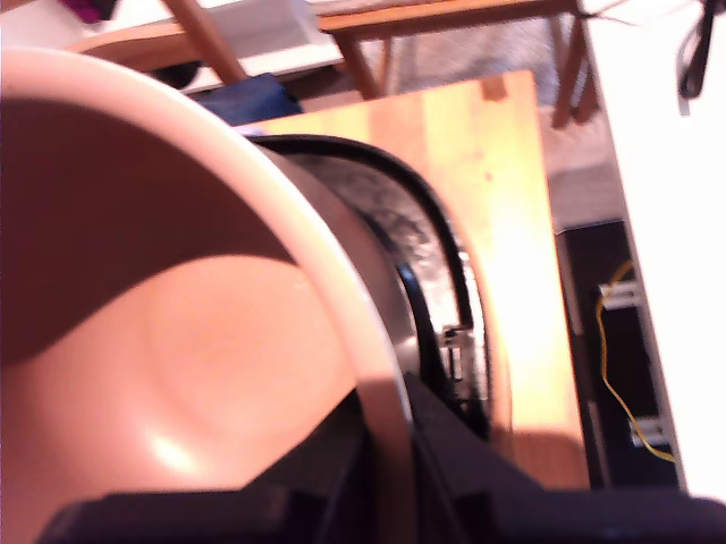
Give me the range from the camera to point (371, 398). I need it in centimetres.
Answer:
10 cm
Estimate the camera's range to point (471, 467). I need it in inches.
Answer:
3 in
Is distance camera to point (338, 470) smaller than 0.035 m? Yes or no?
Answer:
No
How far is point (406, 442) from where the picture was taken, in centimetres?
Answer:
10 cm
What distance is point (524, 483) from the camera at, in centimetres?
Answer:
8 cm
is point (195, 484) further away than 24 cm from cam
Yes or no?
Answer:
No
